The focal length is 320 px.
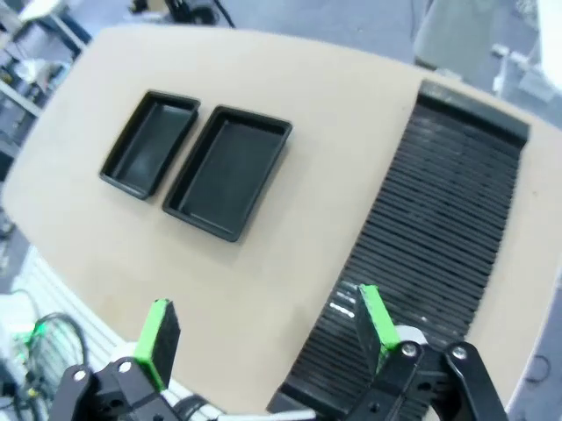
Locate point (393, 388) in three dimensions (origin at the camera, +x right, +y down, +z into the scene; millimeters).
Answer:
(32, 49, 78)

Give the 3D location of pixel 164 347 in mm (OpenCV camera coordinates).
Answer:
(-46, 51, 112)

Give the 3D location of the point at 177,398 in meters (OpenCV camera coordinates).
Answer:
(-0.209, 0.363, 0.540)

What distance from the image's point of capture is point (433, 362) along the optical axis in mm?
90

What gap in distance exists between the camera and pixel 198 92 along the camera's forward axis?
0.542 m

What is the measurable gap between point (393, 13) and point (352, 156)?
1.763 m

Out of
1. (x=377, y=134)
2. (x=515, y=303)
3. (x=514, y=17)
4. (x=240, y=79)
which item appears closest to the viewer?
(x=515, y=303)

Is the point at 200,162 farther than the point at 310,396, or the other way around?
the point at 200,162

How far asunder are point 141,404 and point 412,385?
8.3cm

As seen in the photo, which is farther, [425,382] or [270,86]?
[270,86]

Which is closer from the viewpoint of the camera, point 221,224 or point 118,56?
point 221,224

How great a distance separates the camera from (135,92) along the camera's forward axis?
0.590m

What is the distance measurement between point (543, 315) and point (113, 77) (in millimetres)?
941

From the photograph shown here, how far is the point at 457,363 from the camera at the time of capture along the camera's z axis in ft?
0.278

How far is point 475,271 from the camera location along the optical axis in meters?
0.339

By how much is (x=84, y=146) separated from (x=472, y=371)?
73.1cm

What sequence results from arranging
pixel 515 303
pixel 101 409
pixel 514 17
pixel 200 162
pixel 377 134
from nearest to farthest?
pixel 101 409 < pixel 515 303 < pixel 377 134 < pixel 200 162 < pixel 514 17

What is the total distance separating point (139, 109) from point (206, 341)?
42.6 centimetres

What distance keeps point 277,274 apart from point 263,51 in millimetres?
406

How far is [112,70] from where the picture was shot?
2.101 feet

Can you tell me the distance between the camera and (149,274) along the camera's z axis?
1.512 ft

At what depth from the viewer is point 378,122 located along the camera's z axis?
0.445 m

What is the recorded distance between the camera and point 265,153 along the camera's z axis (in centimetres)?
46.9
